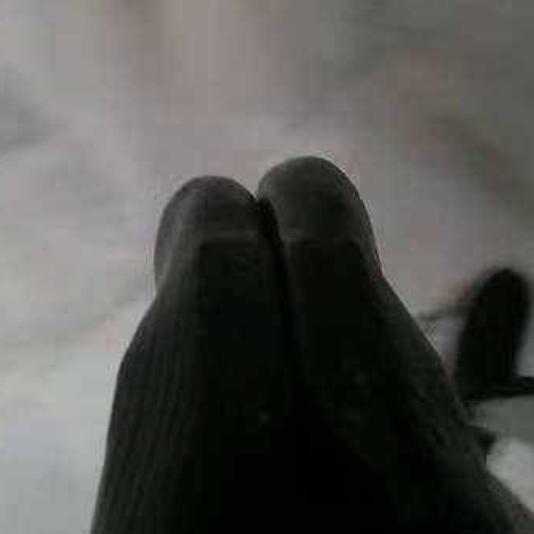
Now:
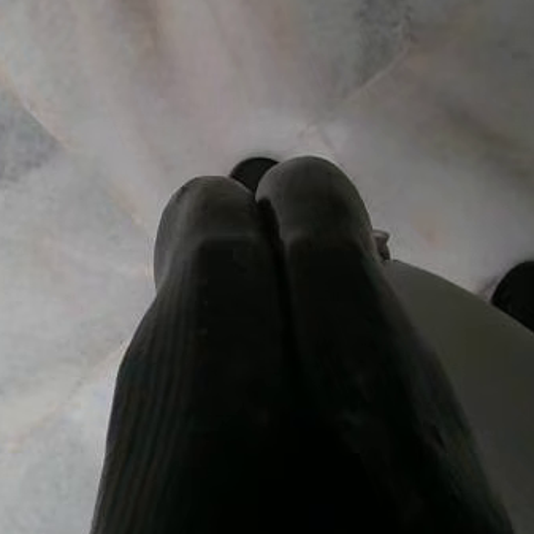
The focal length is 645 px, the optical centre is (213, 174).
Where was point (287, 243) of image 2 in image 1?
on the gripper
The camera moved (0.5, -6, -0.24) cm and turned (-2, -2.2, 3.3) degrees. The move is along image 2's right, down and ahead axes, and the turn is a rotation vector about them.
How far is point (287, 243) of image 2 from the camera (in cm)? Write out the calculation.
Match in image 1: it moves with the camera, so can't triangulate
Estimated depth ≈ 7.4 cm
